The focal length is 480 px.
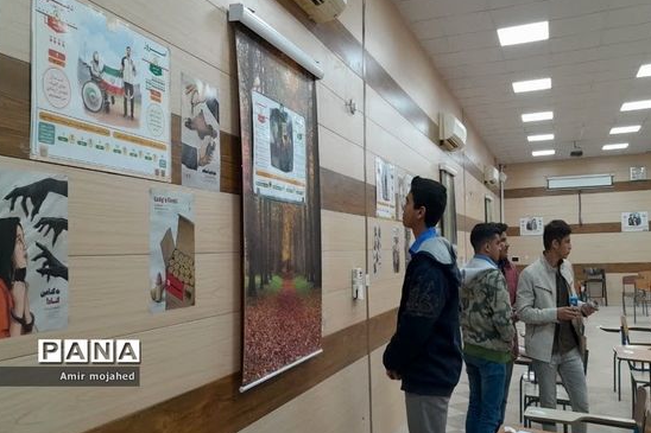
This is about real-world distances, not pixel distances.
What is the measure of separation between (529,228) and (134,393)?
13.3 meters

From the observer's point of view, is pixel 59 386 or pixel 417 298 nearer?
pixel 59 386

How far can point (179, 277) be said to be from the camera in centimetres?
159

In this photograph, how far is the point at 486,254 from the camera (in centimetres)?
306

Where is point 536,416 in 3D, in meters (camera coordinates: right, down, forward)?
(1.13, 1.08, 2.53)

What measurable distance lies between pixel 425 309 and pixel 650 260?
12.6 meters

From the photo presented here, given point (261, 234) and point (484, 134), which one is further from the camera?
point (484, 134)

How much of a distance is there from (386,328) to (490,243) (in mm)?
1223

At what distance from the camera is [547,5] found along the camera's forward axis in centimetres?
441

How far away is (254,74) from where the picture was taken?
2.04m

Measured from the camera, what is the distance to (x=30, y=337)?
1.12m

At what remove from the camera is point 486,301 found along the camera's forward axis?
2.84 meters

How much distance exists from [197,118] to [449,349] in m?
1.50

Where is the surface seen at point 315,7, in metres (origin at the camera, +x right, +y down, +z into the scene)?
(-0.05, -1.14, 2.60)

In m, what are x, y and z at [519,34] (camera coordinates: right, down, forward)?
(2.05, -1.92, 5.02)

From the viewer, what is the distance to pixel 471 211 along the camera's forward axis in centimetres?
812

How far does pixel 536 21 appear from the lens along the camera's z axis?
15.5ft

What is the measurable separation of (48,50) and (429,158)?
15.2 feet

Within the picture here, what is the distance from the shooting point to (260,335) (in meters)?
1.98

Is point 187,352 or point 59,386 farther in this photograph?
point 187,352

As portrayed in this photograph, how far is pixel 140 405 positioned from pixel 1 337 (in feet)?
1.58

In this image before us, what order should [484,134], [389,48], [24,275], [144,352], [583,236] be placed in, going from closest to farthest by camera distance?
[24,275] → [144,352] → [389,48] → [484,134] → [583,236]

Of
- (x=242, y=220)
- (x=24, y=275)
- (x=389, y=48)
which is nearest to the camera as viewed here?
(x=24, y=275)
